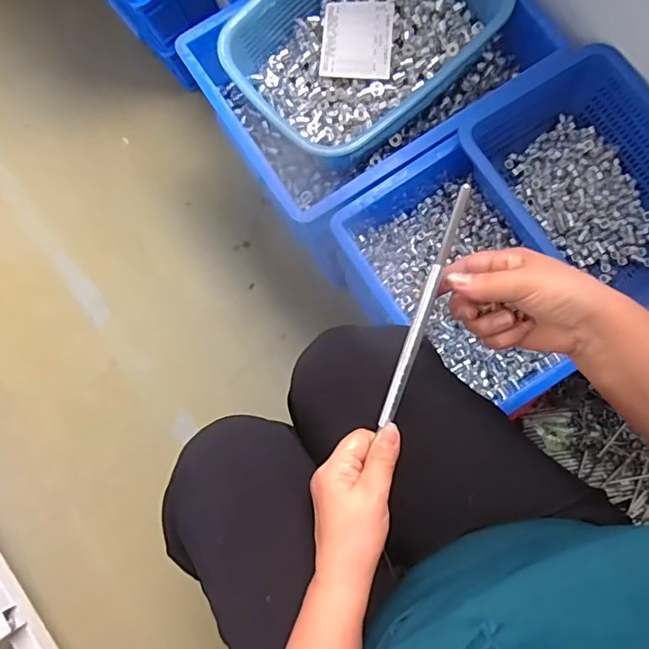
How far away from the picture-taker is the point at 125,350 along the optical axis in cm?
94.7

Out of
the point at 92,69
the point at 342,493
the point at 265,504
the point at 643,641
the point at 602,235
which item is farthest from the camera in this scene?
the point at 92,69

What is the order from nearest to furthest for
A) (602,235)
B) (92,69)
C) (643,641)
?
1. (643,641)
2. (602,235)
3. (92,69)

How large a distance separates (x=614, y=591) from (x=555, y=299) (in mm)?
205

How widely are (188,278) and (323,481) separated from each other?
64.3 centimetres

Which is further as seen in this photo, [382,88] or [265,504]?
[382,88]

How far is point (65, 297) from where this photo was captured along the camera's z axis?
3.228 feet

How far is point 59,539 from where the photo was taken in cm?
93.2

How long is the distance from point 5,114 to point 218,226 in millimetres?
492

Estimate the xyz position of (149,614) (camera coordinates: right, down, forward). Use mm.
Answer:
(-298, 503, 905)

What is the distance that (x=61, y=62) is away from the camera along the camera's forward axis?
3.655ft

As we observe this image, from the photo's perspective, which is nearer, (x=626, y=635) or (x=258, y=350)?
(x=626, y=635)

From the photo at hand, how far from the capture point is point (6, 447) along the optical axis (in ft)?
3.134

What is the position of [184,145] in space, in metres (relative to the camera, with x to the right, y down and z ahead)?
(-0.257, -0.334, 1.017)

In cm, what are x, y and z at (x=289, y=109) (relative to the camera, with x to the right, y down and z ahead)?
(-4.2, -28.2, 70.0)

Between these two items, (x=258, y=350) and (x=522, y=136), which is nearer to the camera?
(x=522, y=136)

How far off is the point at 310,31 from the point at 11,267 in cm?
68.5

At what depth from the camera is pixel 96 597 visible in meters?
0.909

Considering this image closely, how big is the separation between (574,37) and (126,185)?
791 millimetres

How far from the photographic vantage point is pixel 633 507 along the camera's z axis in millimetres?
655

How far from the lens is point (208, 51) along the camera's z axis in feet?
2.314

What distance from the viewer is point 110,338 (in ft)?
3.150

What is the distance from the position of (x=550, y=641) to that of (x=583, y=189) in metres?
0.576
